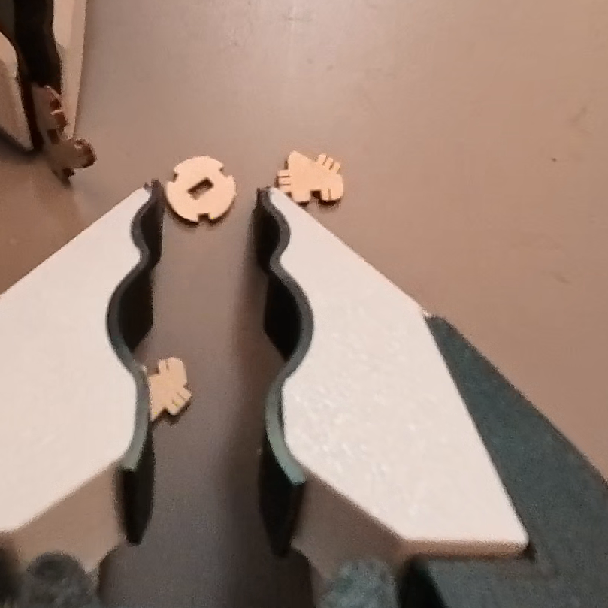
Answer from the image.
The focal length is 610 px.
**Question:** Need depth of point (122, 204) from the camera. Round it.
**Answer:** 12 cm

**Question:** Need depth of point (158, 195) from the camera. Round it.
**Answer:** 13 cm

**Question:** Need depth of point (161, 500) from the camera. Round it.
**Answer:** 14 cm

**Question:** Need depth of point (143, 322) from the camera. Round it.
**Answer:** 11 cm

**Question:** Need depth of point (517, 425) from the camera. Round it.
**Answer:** 8 cm

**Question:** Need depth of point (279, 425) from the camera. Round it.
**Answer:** 8 cm

